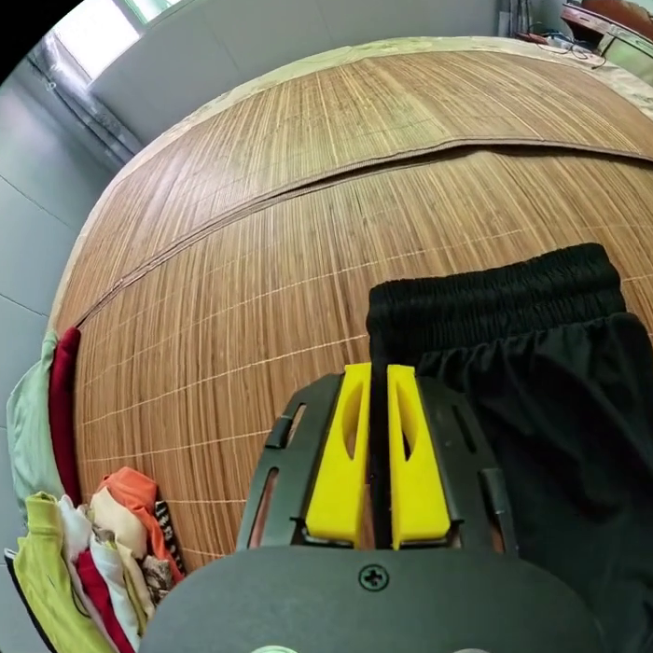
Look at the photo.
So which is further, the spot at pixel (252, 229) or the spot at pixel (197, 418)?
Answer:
The spot at pixel (252, 229).
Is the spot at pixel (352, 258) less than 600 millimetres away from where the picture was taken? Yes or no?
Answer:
Yes.
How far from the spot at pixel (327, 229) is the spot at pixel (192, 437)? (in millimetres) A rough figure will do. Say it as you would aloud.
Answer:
Two hundred ninety-eight millimetres.
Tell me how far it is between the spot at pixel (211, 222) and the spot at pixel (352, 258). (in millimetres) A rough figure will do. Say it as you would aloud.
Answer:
Two hundred seventy-one millimetres.
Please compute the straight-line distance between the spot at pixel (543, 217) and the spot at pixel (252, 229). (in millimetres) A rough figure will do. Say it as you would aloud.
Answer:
Three hundred ninety-four millimetres.
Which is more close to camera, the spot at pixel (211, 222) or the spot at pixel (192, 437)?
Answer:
The spot at pixel (192, 437).
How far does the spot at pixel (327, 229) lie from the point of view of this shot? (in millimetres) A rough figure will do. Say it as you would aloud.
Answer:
Three hundred twenty-eight millimetres.
